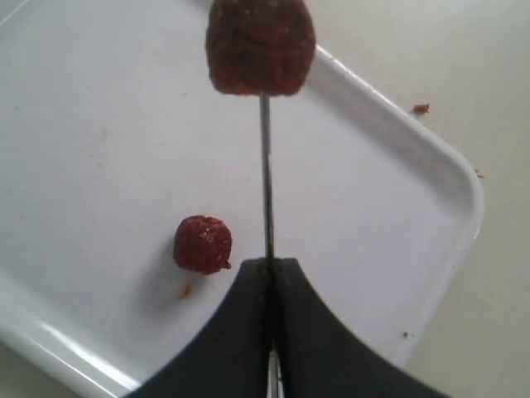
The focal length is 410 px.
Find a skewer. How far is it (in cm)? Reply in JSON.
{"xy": [265, 166], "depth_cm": 20.8}
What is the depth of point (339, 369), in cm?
6.5
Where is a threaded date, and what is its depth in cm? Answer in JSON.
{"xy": [261, 46], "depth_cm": 9.3}
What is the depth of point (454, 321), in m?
0.22
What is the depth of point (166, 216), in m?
0.20
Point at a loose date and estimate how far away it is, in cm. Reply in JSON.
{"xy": [203, 244], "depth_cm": 17.4}
